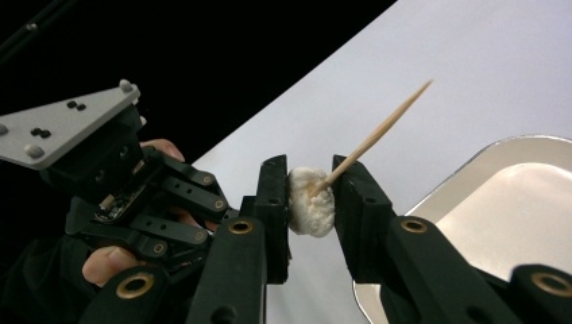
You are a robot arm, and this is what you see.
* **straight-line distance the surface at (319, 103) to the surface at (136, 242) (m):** 0.29
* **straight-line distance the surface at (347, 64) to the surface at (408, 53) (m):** 0.10
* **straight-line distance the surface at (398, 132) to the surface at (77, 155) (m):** 0.24
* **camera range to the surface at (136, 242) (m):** 0.16
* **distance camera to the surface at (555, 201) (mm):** 158
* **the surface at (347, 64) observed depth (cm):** 43
